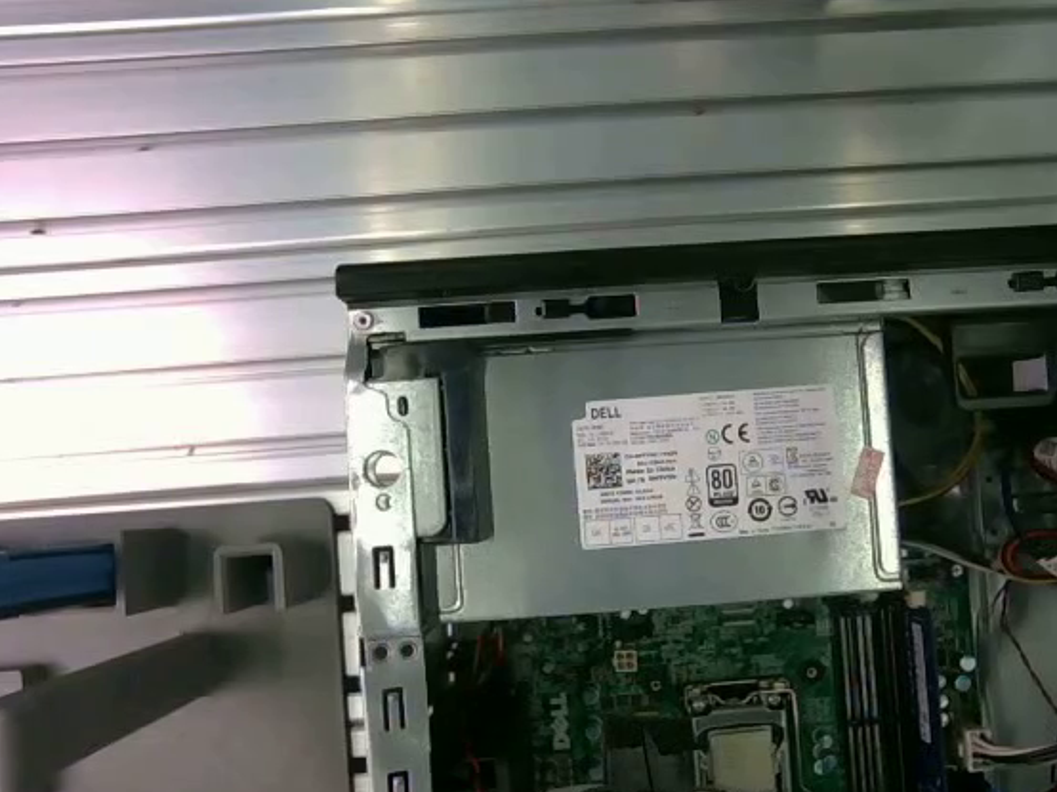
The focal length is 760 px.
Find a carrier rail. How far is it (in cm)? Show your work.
Location: (46, 577)
Edge pixels: (51, 551), (54, 610)
Size in pixels = sqrt((54 - 51)^2 + (610 - 551)^2) = 59 px
Actual size ≈ 2.3 cm
Depth = focal length * actual size / size in pixels = 760 * 2.3 / 59 = 29.6 cm
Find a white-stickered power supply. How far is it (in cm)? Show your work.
Location: (657, 474)
Edge pixels: (489, 482), (860, 456)
Size in pixels = sqrt((860 - 489)^2 + (482 - 456)^2) = 372 px
Actual size ≈ 10.8 cm
Depth = focal length * actual size / size in pixels = 760 * 10.8 / 372 = 22.1 cm
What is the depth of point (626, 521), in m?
0.219
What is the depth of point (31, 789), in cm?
23.3
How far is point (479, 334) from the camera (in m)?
0.210
